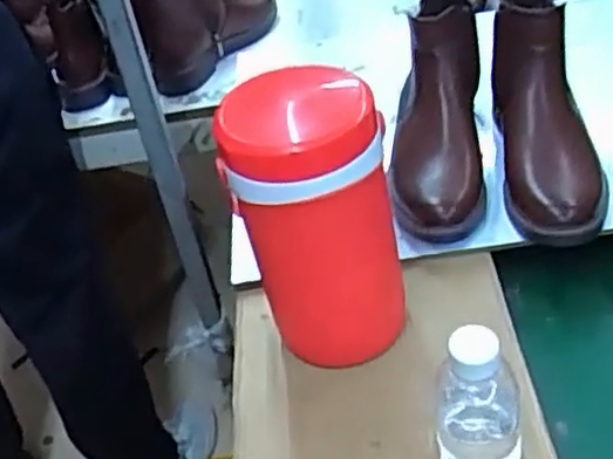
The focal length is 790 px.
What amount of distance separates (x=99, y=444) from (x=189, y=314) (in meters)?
0.364

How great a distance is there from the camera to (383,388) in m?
0.658

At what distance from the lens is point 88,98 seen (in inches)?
47.66

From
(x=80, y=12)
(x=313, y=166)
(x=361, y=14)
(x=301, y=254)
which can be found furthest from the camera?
(x=361, y=14)

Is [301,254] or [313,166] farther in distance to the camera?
[301,254]

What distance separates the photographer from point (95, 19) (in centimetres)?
118.7

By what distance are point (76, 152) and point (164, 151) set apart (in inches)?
8.66

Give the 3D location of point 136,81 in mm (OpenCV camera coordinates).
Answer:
(-209, -182, 970)

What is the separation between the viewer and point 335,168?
54.7cm

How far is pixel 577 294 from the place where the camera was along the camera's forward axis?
761 millimetres

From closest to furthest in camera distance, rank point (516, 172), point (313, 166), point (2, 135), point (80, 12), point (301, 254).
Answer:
point (313, 166)
point (301, 254)
point (516, 172)
point (2, 135)
point (80, 12)

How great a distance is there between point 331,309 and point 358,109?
177mm

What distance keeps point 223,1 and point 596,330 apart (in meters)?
0.774

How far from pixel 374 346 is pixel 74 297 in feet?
2.043

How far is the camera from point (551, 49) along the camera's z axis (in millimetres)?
759

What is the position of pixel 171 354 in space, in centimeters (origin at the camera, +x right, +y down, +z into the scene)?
(-19.9, 18.4, 117.8)

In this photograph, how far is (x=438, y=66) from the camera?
0.787 meters

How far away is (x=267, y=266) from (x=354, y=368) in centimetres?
11.6

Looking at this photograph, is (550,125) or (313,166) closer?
(313,166)

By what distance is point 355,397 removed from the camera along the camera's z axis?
66.1cm

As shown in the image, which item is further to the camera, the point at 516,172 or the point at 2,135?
the point at 2,135

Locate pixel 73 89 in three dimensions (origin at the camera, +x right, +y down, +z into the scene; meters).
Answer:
(-0.343, -0.206, 1.164)

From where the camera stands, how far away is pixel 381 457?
60.8 centimetres
